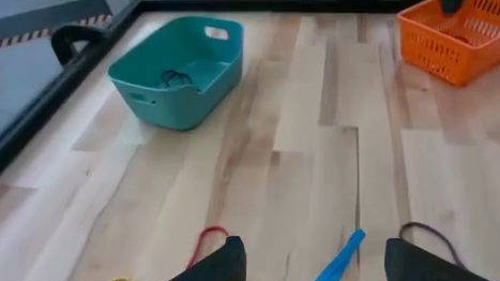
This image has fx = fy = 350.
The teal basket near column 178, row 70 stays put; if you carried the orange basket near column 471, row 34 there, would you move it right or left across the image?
left
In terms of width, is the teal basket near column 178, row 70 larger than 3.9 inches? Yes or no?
yes
